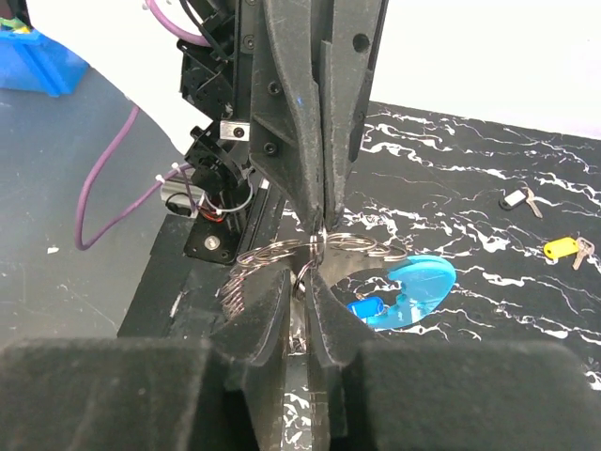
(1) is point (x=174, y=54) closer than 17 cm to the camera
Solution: no
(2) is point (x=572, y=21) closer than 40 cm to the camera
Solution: no
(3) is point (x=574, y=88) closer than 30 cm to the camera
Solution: no
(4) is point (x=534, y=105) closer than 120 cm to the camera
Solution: yes
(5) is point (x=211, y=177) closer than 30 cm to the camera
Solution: no
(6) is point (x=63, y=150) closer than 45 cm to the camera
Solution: no
